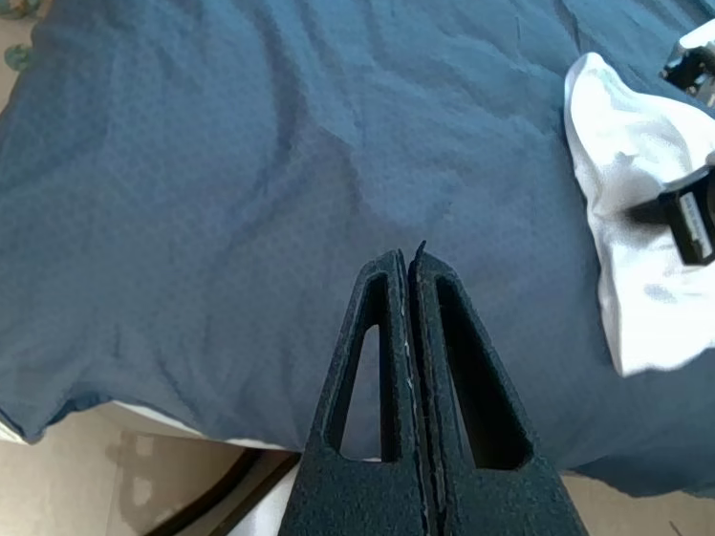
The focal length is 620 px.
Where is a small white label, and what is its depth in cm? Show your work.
Position in the image: (691, 215)
Endpoints: (683, 194), (708, 257)
Size in pixels = sqrt((708 - 683)**2 + (257 - 194)**2) = 68 px
Real size ~ 4.2 cm
Depth = focal length * real size / size in pixels = 620 * 4.2 / 68 = 38.3 cm
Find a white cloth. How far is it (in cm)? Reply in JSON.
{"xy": [679, 310], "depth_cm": 43.7}
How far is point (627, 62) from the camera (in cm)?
55.6
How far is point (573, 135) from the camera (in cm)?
45.1
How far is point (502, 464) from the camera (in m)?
0.09
